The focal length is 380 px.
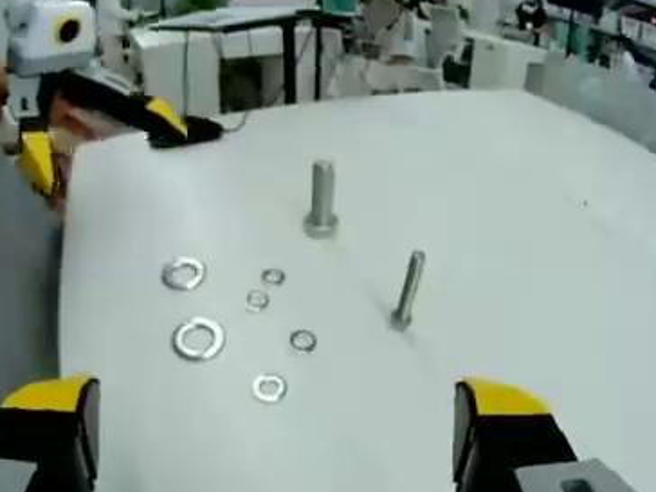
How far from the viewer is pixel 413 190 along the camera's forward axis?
431 millimetres

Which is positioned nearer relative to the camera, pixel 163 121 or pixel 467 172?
pixel 163 121

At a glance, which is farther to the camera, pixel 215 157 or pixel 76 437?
pixel 215 157

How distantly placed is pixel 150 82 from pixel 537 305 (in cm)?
209.4

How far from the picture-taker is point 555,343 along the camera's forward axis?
0.832ft

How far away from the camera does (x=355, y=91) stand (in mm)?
2138

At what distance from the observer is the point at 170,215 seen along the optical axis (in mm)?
357

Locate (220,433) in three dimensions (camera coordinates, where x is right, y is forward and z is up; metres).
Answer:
(-0.055, 0.189, -0.106)

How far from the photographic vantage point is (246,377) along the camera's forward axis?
22.1cm

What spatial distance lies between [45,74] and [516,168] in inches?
23.00

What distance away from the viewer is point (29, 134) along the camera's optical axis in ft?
0.712

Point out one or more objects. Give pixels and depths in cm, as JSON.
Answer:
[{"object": "large bolt", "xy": [321, 199], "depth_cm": 32.0}]

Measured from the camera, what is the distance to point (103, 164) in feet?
1.468

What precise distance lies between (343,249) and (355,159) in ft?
0.642

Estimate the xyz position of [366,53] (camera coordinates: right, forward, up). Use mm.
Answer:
(268, 2070, 1135)

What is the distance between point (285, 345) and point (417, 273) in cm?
9.6

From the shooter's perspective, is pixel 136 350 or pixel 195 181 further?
pixel 195 181

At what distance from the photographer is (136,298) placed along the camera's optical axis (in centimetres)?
26.4
